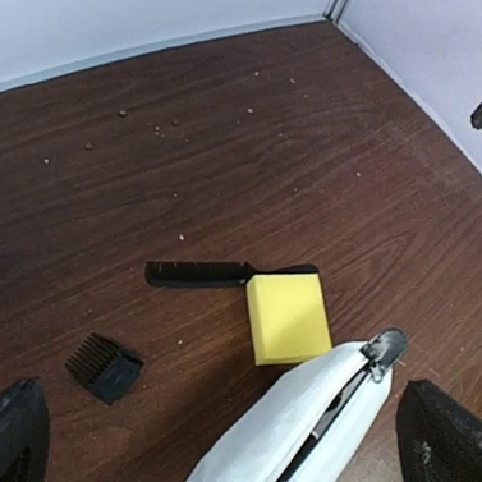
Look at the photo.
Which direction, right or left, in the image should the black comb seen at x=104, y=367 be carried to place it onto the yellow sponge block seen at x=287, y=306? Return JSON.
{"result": "right"}
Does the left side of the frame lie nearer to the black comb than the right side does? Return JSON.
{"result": "yes"}
